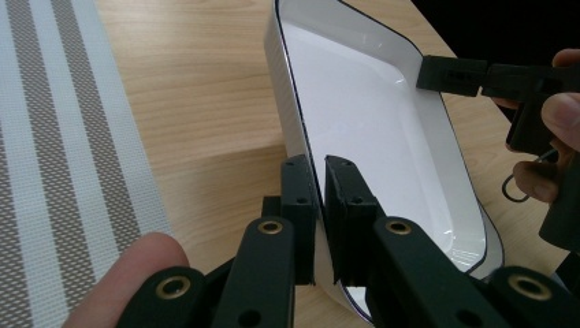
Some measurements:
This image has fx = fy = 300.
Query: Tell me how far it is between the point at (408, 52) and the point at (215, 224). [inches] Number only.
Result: 6.9
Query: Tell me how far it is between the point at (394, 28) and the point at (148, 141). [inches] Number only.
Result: 14.9
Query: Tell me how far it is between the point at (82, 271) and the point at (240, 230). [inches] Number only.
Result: 3.0
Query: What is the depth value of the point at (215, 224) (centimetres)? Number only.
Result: 16.9
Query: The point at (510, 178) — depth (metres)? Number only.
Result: 0.340
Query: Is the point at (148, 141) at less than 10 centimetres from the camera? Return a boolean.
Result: False
